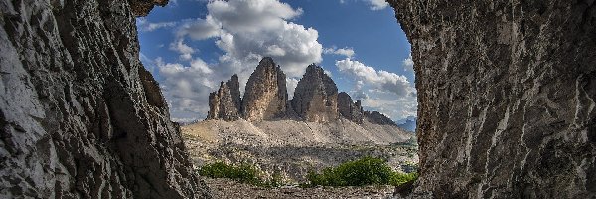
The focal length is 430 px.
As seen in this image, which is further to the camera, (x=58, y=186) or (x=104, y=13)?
(x=104, y=13)

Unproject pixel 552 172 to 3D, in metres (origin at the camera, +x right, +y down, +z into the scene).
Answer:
(3.70, 1.06, 6.28)

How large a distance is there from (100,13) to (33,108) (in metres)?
2.71

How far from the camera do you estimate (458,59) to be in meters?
8.45

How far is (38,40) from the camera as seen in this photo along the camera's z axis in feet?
16.0

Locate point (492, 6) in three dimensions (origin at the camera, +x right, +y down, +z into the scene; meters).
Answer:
(3.31, -1.58, 7.37)

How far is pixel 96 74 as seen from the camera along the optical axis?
6.04 metres

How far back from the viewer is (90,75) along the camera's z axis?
588 cm

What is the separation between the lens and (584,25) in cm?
598

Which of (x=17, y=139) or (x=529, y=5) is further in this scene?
(x=529, y=5)

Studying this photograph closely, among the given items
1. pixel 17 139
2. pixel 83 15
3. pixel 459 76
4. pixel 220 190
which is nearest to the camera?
pixel 17 139

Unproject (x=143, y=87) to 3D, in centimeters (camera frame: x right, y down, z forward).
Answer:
(-294, -24, 823)

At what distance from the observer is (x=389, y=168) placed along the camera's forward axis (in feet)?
78.8

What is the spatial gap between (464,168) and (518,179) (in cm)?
141

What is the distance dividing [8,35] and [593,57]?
23.6 feet

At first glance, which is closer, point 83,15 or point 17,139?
point 17,139

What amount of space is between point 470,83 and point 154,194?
5866 mm

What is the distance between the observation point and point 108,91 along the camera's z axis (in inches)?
244

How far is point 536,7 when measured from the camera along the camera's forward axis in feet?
21.2

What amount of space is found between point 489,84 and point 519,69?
63 cm

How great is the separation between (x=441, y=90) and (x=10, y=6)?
763cm

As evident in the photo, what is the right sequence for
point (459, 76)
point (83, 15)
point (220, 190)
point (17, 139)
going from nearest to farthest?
point (17, 139) < point (83, 15) < point (459, 76) < point (220, 190)

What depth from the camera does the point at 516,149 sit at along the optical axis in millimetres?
6738
